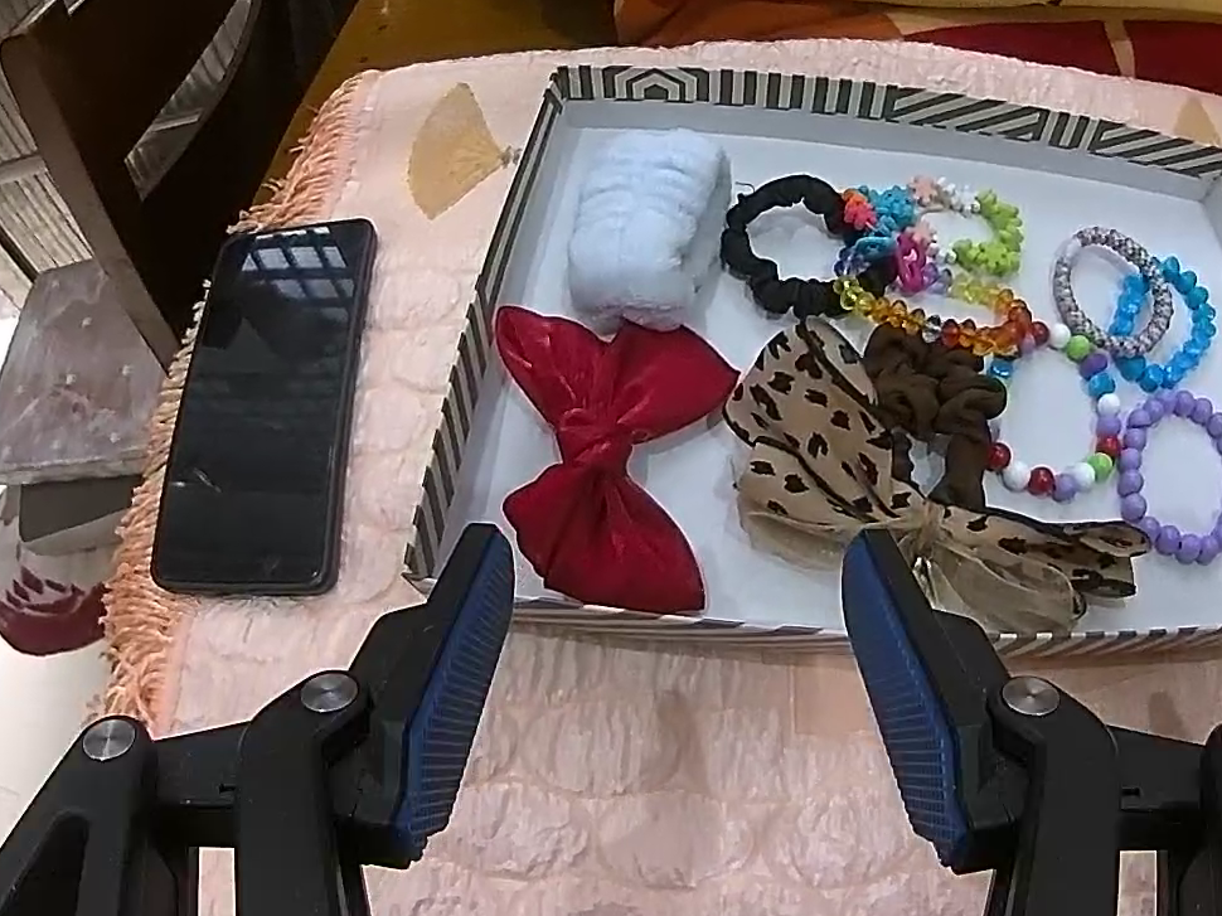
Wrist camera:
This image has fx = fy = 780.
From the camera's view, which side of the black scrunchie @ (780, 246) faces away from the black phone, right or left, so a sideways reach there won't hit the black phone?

Right.

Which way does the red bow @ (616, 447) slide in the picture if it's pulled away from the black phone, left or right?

Right.

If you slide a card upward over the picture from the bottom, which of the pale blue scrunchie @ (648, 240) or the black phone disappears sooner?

The black phone.

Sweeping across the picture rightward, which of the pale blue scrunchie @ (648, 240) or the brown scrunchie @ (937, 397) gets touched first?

The pale blue scrunchie.

